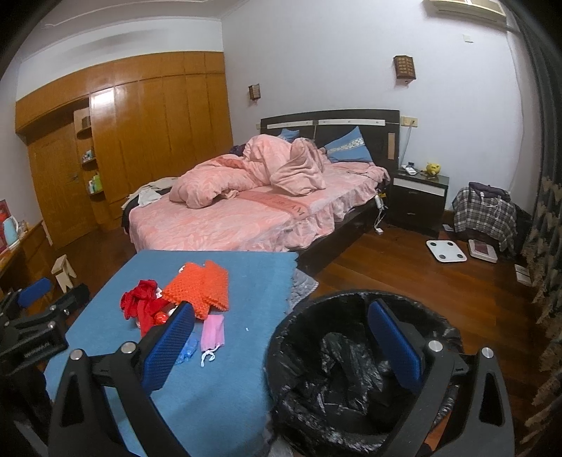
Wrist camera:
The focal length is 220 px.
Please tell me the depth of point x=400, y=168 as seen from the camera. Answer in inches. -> Around 65.3 in
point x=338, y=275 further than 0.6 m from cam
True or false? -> True
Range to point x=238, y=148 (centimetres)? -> Around 208.5 cm
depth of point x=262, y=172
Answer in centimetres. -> Around 137.9 cm
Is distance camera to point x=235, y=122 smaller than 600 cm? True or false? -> True
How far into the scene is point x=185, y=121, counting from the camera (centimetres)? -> Around 278.5 cm
